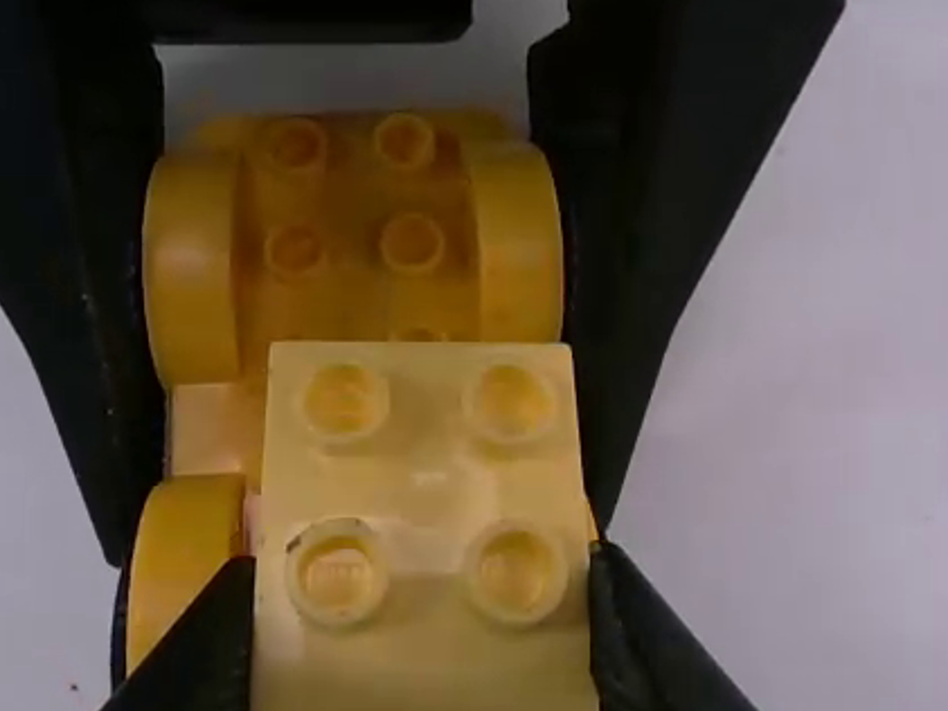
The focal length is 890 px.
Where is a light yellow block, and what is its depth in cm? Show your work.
Location: (422, 628)
Opposite edges: (257, 575), (584, 575)
Apparent size = 584 - 257 = 327 px
Actual size ≈ 3.2 cm
Distance = focal length * actual size / apparent size = 890 * 3.2 / 327 = 8.7 cm
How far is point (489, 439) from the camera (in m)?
0.094
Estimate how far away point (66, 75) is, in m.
0.091
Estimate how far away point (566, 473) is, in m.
0.093
